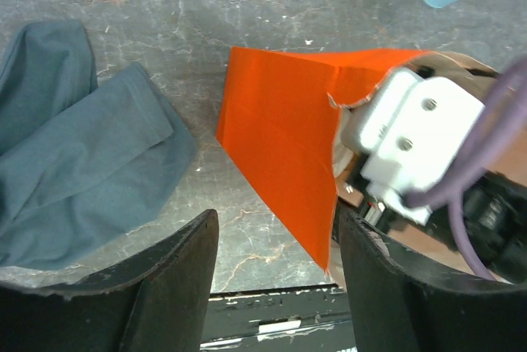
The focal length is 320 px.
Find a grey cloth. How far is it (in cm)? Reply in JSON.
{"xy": [81, 153], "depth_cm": 29.2}
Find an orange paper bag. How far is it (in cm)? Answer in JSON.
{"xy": [288, 88], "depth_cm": 22.2}
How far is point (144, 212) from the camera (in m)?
0.349
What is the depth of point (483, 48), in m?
0.607
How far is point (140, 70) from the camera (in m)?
0.335
